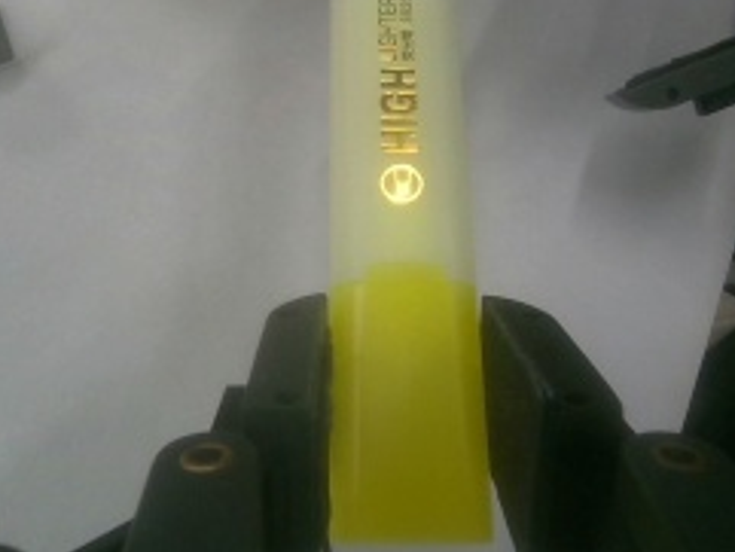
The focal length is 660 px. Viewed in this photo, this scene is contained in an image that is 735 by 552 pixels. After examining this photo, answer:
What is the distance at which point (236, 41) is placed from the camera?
0.607 feet

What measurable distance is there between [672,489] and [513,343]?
27 mm

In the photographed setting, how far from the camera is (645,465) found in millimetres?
68

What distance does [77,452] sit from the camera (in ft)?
0.415

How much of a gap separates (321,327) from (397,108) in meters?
0.035

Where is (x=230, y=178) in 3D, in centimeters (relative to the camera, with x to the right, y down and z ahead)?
(-3.4, -2.4, 16.4)

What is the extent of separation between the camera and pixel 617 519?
7.1 cm

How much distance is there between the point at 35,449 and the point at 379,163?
8.8 centimetres

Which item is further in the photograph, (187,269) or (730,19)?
(730,19)

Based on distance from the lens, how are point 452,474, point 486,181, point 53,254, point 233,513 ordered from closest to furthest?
point 233,513 < point 452,474 < point 53,254 < point 486,181

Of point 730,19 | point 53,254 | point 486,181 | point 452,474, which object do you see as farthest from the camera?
point 730,19

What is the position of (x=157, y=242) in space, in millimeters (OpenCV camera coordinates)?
(-49, -8, 151)

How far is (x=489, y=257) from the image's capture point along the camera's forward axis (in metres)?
0.169

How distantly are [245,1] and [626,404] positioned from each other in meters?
0.150

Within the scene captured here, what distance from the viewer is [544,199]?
0.182m

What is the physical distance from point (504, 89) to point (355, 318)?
0.133 m

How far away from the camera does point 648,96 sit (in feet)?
0.514

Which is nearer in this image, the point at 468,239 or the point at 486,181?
the point at 468,239

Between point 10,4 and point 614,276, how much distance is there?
0.174 metres

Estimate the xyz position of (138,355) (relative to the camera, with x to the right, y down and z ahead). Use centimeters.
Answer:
(-4.9, 1.7, 13.8)

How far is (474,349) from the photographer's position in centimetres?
8.7

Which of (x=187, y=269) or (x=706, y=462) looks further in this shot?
(x=187, y=269)

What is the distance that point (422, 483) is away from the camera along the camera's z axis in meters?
0.079
